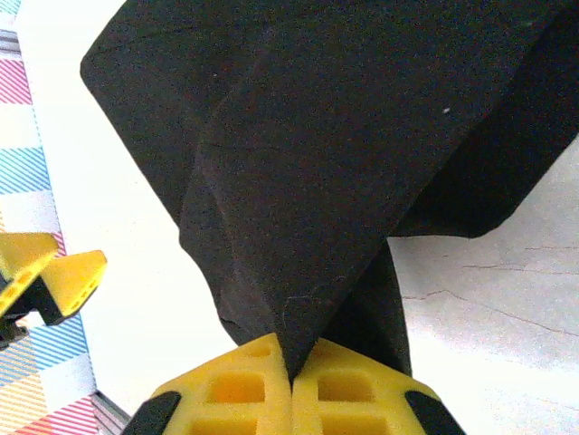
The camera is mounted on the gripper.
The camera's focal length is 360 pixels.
[request] Give me the range from the camera to the spot at x=573, y=321.
[reply] 14.0 centimetres
[request] Of the two, the spot at x=52, y=220 and the spot at x=207, y=338, which is closest to the camera?
[reply] The spot at x=207, y=338
[request] camera to the spot at x=311, y=366 distance pls
[reply] 7.2 centimetres
[request] Depth of the spot at x=443, y=381 from the viewer?
[reply] 18.2 centimetres
[request] Depth to the spot at x=118, y=191, please.
[reply] 44.0 centimetres
[request] camera to the spot at x=66, y=334 distance pls
[reply] 72.0 centimetres
